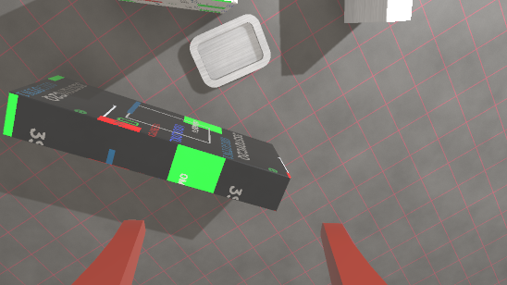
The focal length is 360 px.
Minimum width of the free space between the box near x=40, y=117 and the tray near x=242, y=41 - 4.2 cm
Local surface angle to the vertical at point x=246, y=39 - 90°
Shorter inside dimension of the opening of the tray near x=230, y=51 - 4.0 cm
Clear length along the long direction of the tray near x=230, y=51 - 6.0 cm
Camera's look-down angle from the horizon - 71°
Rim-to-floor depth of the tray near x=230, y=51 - 0.8 cm
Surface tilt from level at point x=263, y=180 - 0°
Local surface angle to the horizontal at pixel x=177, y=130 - 90°
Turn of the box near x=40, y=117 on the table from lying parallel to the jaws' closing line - 18°
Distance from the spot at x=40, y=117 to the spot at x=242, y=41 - 20.3 cm
